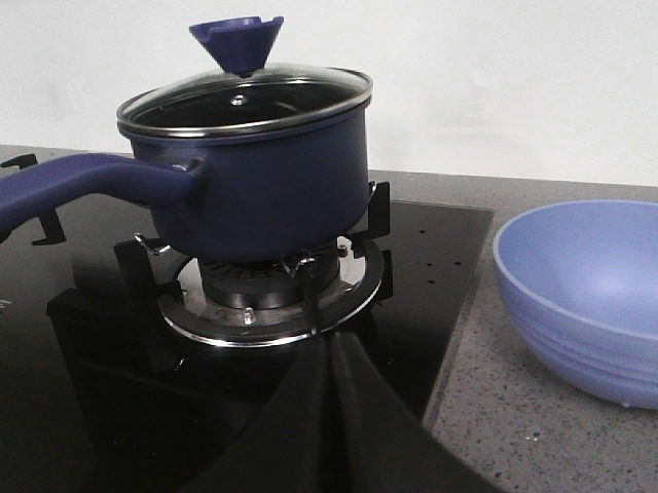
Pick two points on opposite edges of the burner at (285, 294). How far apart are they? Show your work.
True span ~ 16.1 cm
Opposite edges: (163, 312), (381, 281)
Span in the image = sqrt((381 - 163)**2 + (312 - 281)**2) = 220 px
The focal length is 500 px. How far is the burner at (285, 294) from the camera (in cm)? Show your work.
Distance from the camera = focal length * true span / span in the image = 500 * 16.1 / 220 = 36.6 cm
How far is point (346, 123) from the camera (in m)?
0.306
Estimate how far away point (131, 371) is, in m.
0.325
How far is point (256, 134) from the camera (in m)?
0.274
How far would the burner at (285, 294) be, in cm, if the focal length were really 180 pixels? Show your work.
Distance from the camera = focal length * true span / span in the image = 180 * 16.1 / 220 = 13.2 cm
